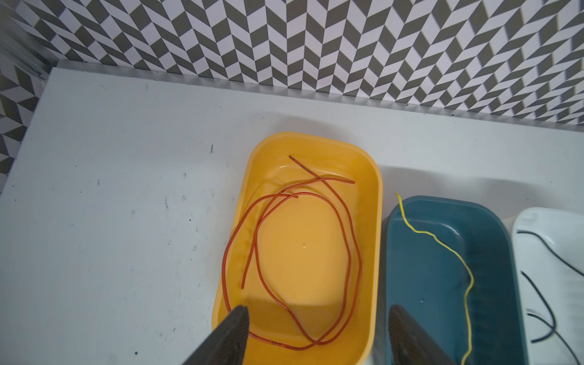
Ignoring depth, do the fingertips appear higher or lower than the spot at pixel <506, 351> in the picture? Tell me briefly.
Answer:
In the picture, the fingertips appear higher than the spot at pixel <506, 351>.
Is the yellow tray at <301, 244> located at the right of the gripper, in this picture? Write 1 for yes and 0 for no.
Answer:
0
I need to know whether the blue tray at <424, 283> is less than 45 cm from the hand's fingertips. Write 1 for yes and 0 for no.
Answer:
1
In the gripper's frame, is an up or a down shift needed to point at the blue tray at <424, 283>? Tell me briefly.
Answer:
You'd move down.
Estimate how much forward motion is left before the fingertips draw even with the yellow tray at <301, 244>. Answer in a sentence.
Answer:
Only counting the approach direction, the yellow tray at <301, 244> is forward of the fingertip plane by 17.7 cm.
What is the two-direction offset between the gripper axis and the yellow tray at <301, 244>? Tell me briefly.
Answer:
The gripper should go 1.4 cm left and 10.1 cm down.
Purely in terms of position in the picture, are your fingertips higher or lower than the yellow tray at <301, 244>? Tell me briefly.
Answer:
The fingertips are lower in the picture.
